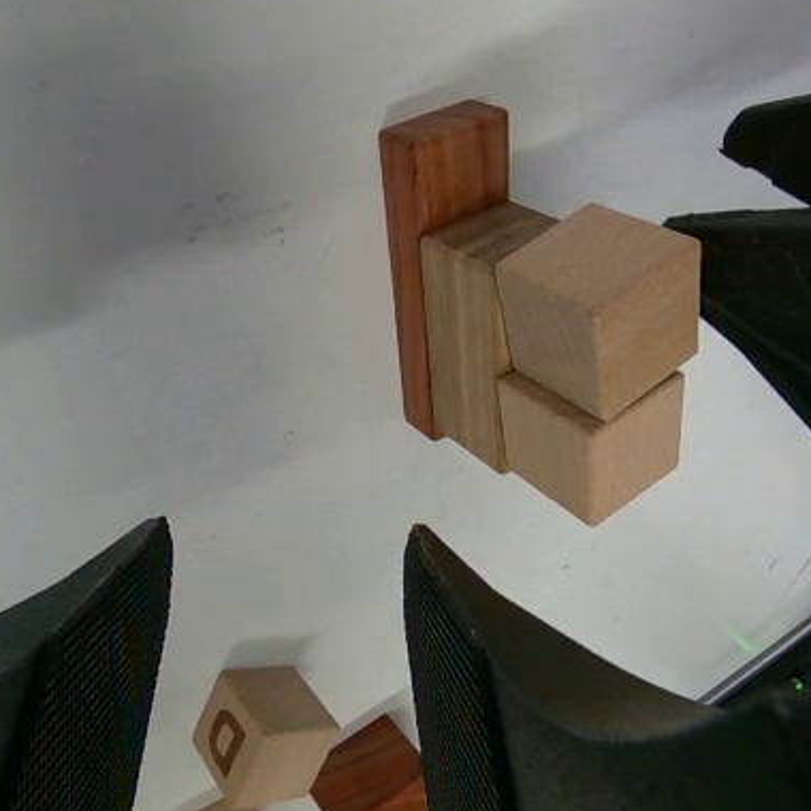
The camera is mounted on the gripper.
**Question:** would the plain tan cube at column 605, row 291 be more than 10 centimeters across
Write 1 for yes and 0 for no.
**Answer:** 0

